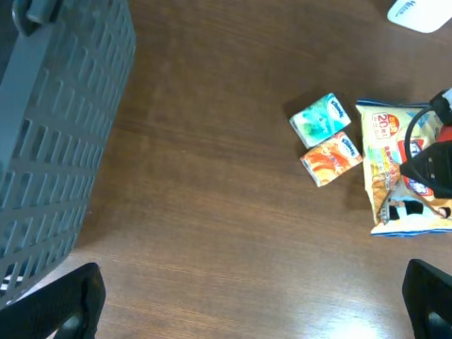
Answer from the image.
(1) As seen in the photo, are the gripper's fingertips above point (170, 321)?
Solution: Yes.
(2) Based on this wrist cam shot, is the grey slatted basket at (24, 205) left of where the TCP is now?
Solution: yes
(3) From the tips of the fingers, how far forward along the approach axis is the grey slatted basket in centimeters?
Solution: About 11.9 centimeters, forward only.
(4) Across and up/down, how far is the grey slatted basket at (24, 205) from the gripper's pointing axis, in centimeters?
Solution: You'd move 17.2 centimeters left and 5.1 centimeters down.
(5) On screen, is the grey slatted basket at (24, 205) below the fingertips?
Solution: No.
